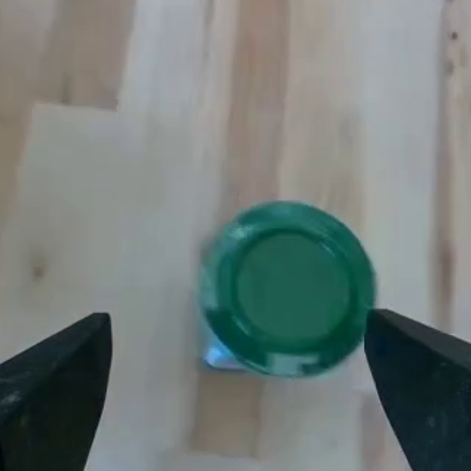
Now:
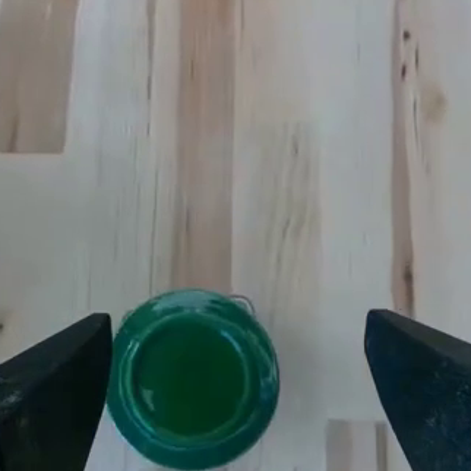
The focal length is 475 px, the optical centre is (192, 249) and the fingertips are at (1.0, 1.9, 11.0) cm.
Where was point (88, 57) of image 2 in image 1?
[147, 25]
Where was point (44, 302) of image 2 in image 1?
[85, 253]
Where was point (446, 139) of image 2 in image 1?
out of view
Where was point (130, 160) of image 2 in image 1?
[182, 124]
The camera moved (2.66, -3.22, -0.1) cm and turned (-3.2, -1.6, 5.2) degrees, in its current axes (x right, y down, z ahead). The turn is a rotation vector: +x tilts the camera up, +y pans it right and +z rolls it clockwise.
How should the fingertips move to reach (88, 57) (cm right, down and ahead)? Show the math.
Same point in image 1: (147, 25)
Lens distortion: small
With the camera's turn undone = (147, 25) rotated by (3.2, 1.6, -5.2) degrees = (137, -3)
Shift in y = -3 − 57 = -60 px
Pixels from centre = -3 − 249 = -252 px
Depth = (focal length × move down − pixels from centre × move ahead) / shift = (475 × (-3.22) − (-252) × (-0.1)) / (-60) = (-1529.5 − 25.2) / (-60) = -1554.7 / (-60) = 25.9 cm
Right of the camera = (x − centre x) × depth / focal length = (88 − 192) × 25.9 / 475 = -5.7 cm
Down from the camera = (y − centre y) × depth / focal length = (57 − 249) × 25.9 / 475 = -10.5 cm
From the fingertips = (right, down, depth) − fingertips = (-5.7, -10.5, 25.9) − (1.0, 1.9, 11.0) = (-6.7, -12.4, 14.9) cm
Would closing now pinch that exact spot? no
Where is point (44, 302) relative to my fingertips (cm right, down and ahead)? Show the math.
Same point in image 1: (85, 253)
Lens distortion: small
With the camera's turn undone = (85, 253) rotated by (3.2, 1.6, -5.2) degrees = (98, 236)
Shift in y = 236 − 302 = -66 px
Pixels from centre = 236 − 249 = -13 px
Depth = (focal length × move down − pixels from centre × move ahead) / shift = (475 × (-3.22) − (-13) × (-0.1)) / (-66) = (-1529.5 − 1.3) / (-66) = -1530.8 / (-66) = 23.2 cm
Right of the camera = (x − centre x) × depth / focal length = (44 − 192) × 23.2 / 475 = -7.2 cm
Down from the camera = (y − centre y) × depth / focal length = (302 − 249) × 23.2 / 475 = 2.6 cm
From the fingertips = (right, down, depth) − fingertips = (-7.2, 2.6, 23.2) − (1.0, 1.9, 11.0) = (-8.2, 0.7, 12.2) cm
Would closing now pinch that exact spot? no
